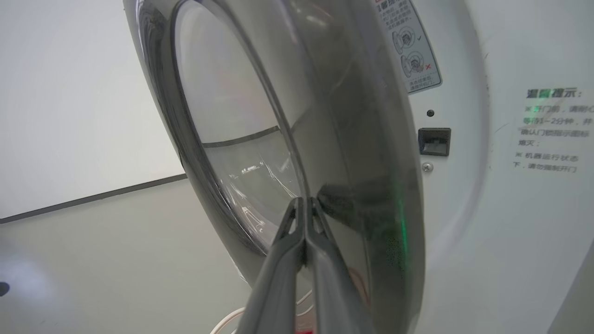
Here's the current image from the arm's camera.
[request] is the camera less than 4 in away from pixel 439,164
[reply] no
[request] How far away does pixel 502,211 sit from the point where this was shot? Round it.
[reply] 6 in
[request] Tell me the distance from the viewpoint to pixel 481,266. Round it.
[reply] 7 in
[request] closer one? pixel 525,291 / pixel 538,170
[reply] pixel 538,170
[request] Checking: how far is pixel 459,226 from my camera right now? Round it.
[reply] 8 in
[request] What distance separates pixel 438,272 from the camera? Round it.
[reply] 9 in
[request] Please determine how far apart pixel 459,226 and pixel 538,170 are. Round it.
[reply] 3 in
